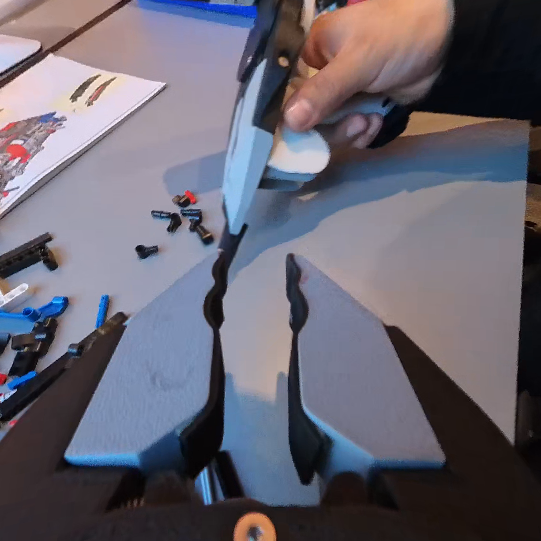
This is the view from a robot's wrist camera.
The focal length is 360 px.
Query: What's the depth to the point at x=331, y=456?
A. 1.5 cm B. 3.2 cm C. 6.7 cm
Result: C.
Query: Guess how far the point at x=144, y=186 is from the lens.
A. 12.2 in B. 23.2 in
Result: A.
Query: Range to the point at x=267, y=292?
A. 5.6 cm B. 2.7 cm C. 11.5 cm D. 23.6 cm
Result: D.
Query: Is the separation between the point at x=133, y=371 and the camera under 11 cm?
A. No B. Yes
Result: B.
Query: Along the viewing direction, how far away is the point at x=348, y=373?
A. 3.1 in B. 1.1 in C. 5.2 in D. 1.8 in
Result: A.
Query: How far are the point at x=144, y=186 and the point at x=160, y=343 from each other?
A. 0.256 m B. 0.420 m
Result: A.
